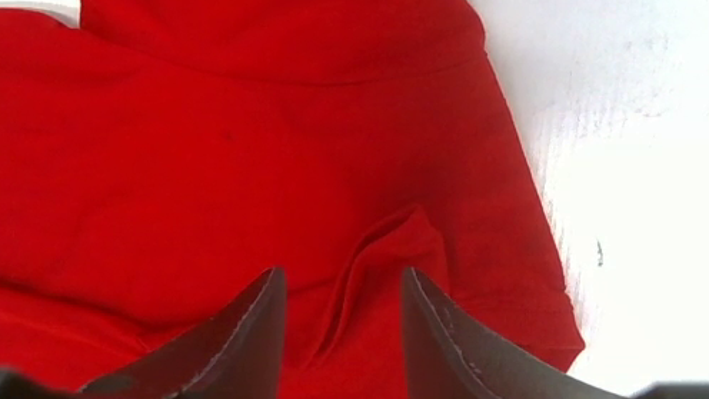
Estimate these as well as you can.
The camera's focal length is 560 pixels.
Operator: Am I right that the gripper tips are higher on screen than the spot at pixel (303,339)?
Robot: yes
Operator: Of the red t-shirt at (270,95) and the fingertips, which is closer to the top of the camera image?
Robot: the red t-shirt at (270,95)
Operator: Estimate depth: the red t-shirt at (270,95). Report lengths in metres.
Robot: 0.27
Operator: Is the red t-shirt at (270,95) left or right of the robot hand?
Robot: left
